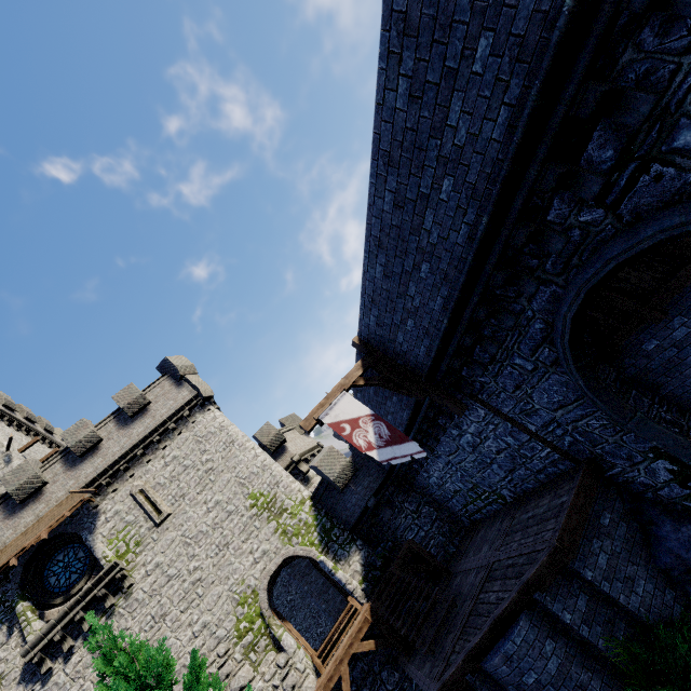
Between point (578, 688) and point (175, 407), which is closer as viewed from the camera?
point (578, 688)

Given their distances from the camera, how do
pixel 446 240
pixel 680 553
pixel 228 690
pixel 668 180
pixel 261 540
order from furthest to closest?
pixel 261 540, pixel 228 690, pixel 680 553, pixel 446 240, pixel 668 180

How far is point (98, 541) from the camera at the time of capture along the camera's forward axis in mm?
16781

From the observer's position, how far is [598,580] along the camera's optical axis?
754 cm

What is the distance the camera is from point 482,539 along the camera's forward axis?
13117 millimetres

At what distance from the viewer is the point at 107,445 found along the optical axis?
19.2 metres

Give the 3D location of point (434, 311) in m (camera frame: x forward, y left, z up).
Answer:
(8.24, -2.12, 0.81)

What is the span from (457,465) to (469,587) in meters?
3.91

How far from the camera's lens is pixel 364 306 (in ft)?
32.6

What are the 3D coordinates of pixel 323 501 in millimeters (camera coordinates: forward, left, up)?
(18031, 1155, -8142)

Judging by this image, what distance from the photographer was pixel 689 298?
608cm

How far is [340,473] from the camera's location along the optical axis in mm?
17234

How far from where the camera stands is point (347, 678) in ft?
39.8

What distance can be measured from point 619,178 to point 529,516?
29.5 feet

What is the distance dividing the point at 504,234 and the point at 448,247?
1.11 m

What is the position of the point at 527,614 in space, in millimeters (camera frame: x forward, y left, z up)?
(7688, -4048, -5994)

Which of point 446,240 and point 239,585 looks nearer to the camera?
point 446,240

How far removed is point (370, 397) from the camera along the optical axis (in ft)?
43.9

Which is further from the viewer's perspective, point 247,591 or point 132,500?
point 132,500

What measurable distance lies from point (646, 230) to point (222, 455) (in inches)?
784

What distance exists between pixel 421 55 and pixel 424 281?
3992 mm

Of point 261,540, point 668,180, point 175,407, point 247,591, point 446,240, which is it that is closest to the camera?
point 668,180

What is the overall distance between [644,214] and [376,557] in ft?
55.1
